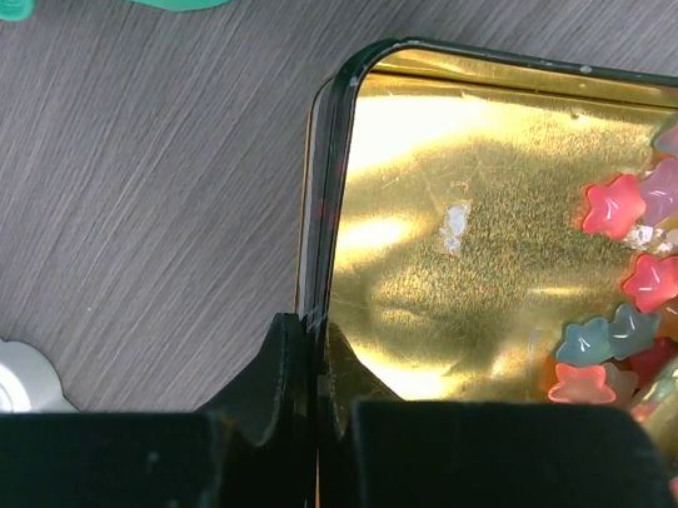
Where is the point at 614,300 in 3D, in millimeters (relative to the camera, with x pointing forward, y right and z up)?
(177, 98, -17)

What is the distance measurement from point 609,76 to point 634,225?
0.051 meters

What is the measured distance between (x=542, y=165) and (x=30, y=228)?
273mm

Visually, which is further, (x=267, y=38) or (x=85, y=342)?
(x=85, y=342)

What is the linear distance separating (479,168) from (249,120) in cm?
11.2

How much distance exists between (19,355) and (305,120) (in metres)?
0.229

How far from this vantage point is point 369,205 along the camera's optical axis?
17.0cm

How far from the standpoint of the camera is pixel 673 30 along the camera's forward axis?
0.580 feet

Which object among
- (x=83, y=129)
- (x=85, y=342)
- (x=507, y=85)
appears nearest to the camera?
(x=507, y=85)

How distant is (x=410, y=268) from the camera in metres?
0.173

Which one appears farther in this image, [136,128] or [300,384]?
[136,128]

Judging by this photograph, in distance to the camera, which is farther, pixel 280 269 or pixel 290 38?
pixel 280 269

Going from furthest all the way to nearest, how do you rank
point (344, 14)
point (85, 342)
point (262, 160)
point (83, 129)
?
point (85, 342) > point (83, 129) > point (262, 160) > point (344, 14)

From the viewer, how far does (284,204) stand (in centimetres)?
23.3

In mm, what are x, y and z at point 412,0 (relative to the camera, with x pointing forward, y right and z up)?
(197, 29, 100)

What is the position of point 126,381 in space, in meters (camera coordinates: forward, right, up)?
(0.287, -0.127, -0.076)

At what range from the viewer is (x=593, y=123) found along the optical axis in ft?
0.547

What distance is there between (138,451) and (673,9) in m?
0.217

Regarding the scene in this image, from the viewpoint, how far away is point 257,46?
0.717ft

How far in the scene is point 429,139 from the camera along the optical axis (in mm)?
167

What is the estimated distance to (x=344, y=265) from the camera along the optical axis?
173 millimetres

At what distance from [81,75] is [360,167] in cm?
17.0

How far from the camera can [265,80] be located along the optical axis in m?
0.221
